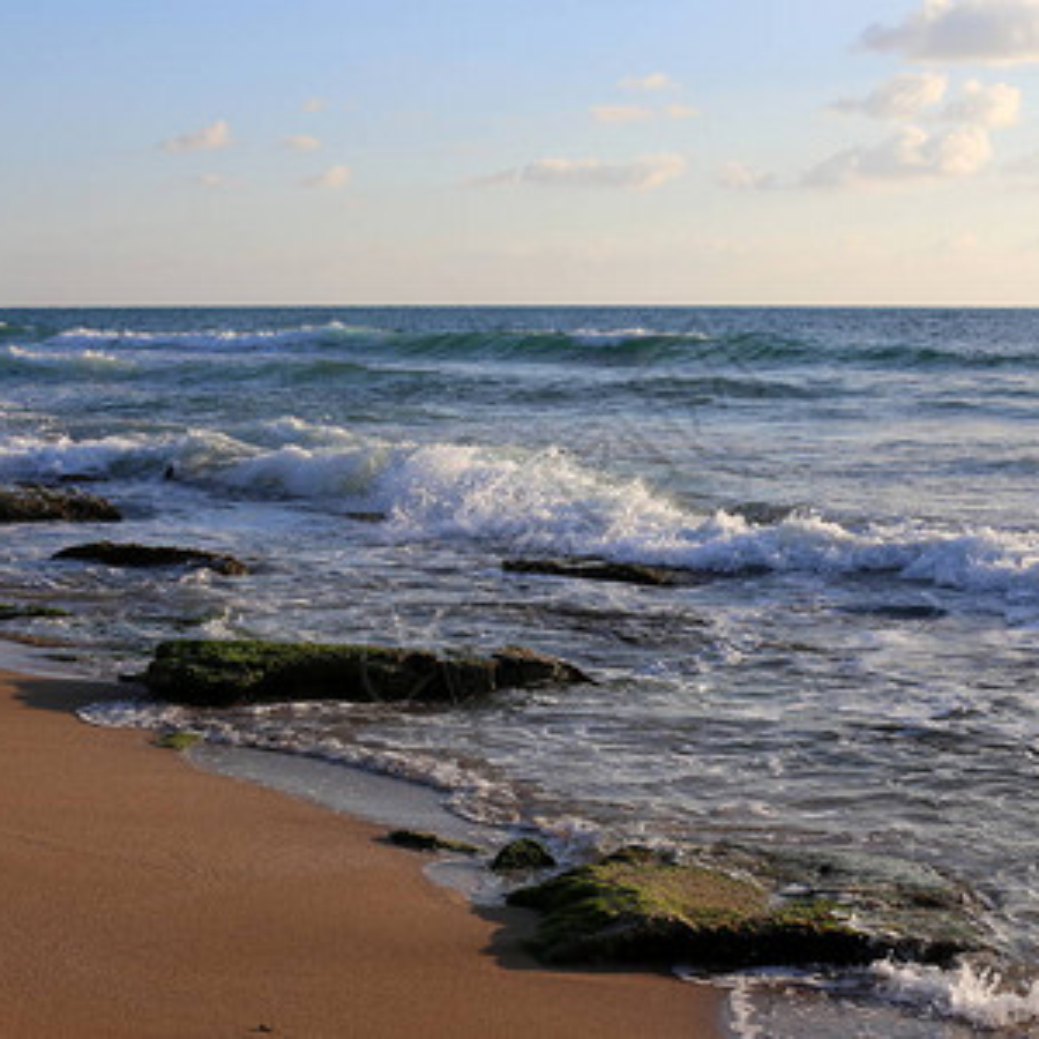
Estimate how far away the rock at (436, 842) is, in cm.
497.3
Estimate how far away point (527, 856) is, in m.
4.828
